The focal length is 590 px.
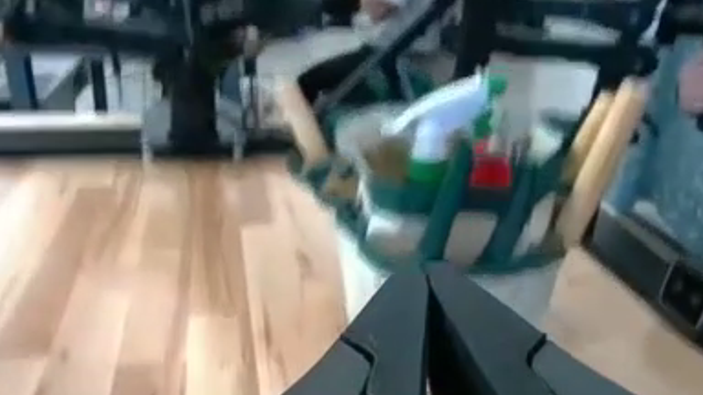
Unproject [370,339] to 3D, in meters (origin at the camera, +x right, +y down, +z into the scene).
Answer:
(0.002, 0.018, 0.075)

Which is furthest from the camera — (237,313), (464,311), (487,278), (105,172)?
(105,172)

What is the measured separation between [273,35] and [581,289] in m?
0.374

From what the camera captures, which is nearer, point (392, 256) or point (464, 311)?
point (464, 311)

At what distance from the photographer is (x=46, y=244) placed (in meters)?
0.508

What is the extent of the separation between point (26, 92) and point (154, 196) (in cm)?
145.1

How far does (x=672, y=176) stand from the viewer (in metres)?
2.802

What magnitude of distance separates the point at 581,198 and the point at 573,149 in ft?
0.118

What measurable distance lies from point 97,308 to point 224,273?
9.6 cm

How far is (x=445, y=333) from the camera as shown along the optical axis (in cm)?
8.5

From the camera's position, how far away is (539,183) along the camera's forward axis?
12.69 inches

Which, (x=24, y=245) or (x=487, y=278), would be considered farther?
(x=24, y=245)

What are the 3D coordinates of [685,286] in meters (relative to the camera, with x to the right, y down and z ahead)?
(0.255, 0.068, 0.443)

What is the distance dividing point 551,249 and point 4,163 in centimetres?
59.7

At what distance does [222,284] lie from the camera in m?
0.466

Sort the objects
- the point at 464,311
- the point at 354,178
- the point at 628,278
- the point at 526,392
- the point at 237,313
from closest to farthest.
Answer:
the point at 526,392 → the point at 464,311 → the point at 354,178 → the point at 237,313 → the point at 628,278

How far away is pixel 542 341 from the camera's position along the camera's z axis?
0.074 metres

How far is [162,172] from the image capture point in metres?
0.663

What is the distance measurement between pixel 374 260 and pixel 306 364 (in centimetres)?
9.5

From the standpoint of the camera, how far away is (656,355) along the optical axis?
40.2cm

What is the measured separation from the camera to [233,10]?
59.2cm

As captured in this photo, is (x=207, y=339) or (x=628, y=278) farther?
(x=628, y=278)

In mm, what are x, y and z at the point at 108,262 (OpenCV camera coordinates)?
(-197, 53, 488)
